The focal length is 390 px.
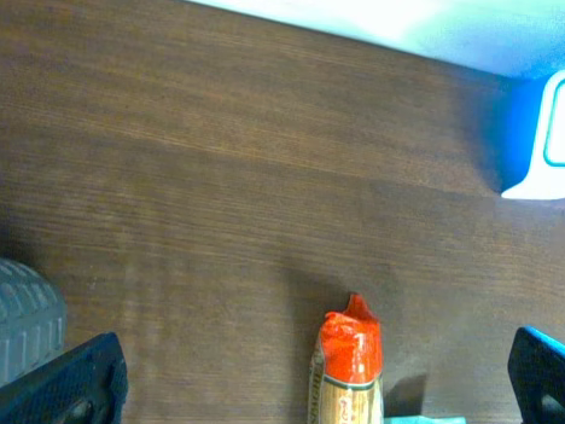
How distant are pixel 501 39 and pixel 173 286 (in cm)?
41.5

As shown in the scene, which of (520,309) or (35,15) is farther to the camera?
(520,309)

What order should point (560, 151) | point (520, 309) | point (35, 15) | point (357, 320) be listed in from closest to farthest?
point (357, 320)
point (560, 151)
point (35, 15)
point (520, 309)

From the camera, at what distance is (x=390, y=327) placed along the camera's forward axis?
0.395 m

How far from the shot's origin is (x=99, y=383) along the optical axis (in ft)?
0.300

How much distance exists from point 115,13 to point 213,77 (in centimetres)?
11.1

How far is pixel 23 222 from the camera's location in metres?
0.367

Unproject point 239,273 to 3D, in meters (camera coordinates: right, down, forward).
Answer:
(-0.040, 0.059, 0.384)

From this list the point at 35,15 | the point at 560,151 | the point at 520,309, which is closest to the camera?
the point at 560,151

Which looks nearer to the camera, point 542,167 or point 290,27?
point 542,167

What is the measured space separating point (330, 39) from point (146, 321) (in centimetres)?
34.3

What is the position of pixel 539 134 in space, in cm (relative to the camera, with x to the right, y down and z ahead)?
(25.2, -7.6, 36.0)

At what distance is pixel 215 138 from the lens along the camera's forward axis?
0.397 m

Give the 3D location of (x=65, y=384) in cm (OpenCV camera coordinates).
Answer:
(-4.3, 3.4, 8.1)

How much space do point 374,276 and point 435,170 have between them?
136mm

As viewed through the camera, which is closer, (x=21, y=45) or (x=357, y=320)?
(x=357, y=320)

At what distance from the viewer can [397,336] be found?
0.395 meters

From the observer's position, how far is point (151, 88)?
395 millimetres

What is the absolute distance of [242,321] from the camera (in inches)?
14.91

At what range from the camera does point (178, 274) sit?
14.84 inches

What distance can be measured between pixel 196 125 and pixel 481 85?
32.9 cm

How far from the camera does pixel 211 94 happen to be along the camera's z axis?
0.402 metres

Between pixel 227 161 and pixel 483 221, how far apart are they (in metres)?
0.288
